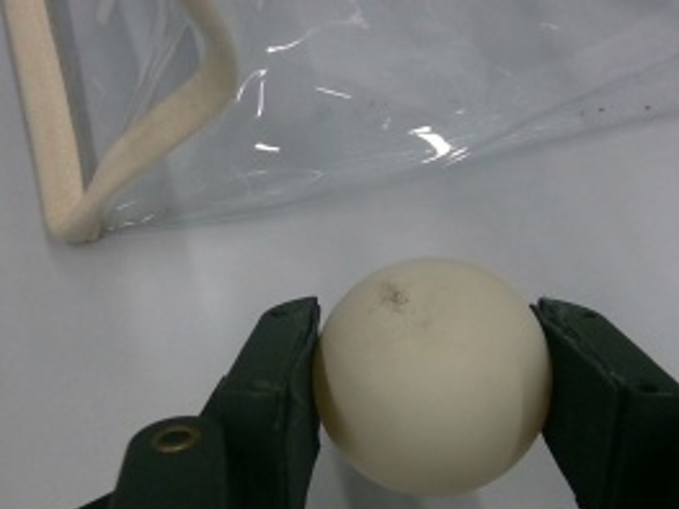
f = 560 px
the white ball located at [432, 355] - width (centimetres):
3.1
